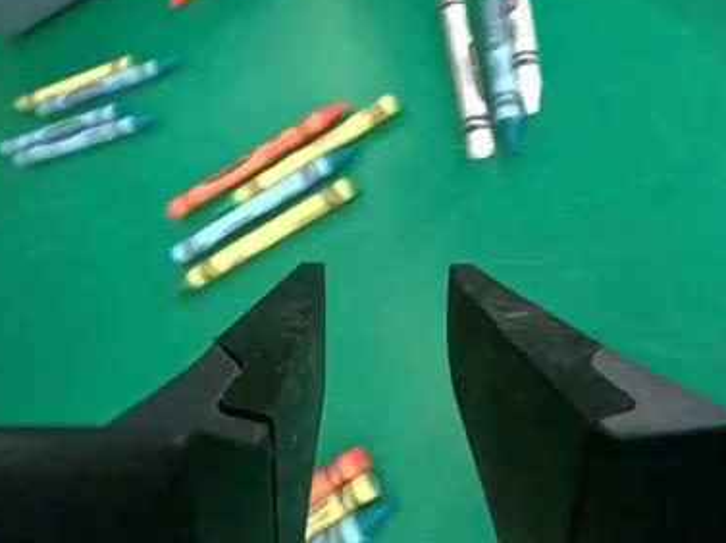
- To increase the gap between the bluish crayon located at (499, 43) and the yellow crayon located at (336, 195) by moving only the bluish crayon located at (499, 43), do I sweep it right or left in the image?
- right
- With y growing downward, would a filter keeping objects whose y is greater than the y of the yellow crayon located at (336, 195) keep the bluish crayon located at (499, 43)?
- no
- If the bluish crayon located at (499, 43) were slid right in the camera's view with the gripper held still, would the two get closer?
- no
